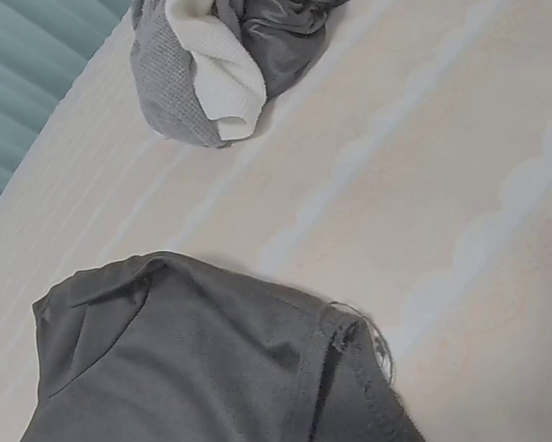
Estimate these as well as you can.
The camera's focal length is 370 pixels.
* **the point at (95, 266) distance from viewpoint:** 30.7cm.
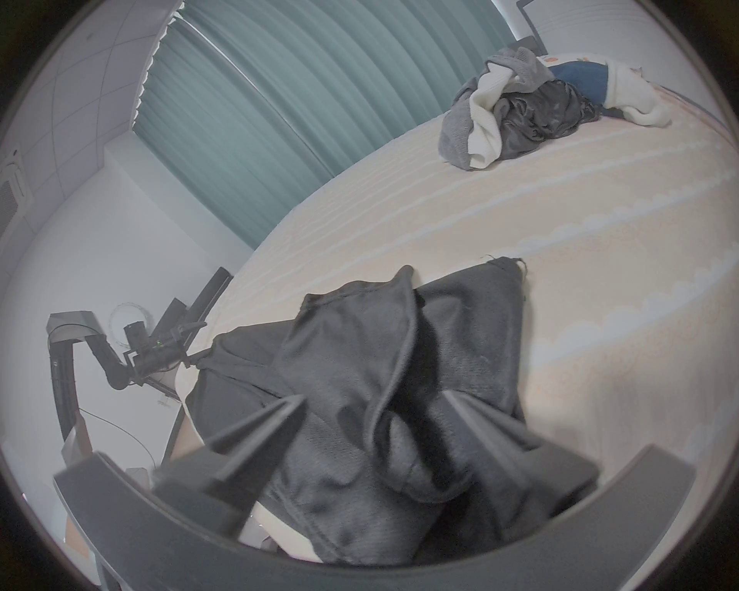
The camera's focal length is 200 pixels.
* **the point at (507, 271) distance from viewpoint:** 10.6cm.
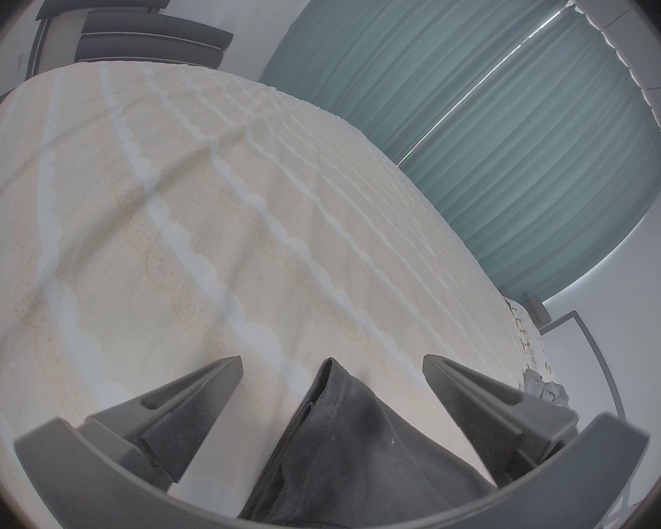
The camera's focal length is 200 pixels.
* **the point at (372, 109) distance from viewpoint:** 125.4cm.
